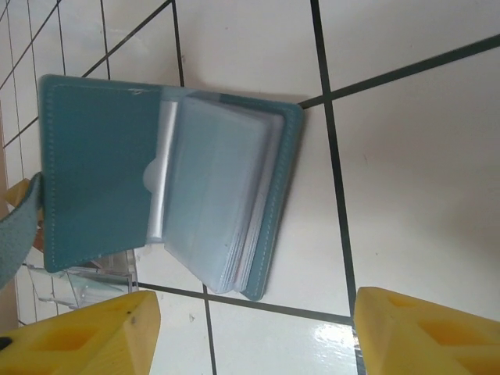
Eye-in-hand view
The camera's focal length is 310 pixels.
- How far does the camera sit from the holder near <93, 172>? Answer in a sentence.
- Along the camera's viewing axis, the holder near <93, 172> is 6.3in out.
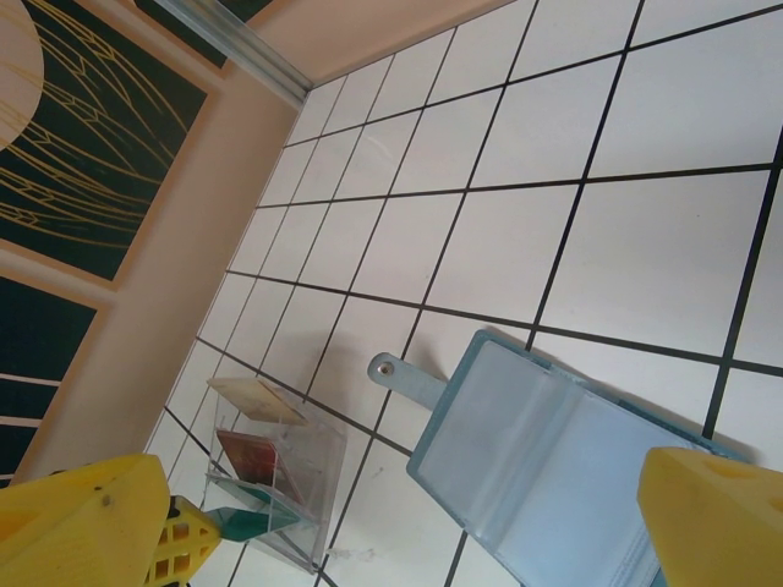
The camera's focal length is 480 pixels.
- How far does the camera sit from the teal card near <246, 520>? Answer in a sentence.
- Along the camera's viewing axis, the teal card near <246, 520> is 12.9in out.
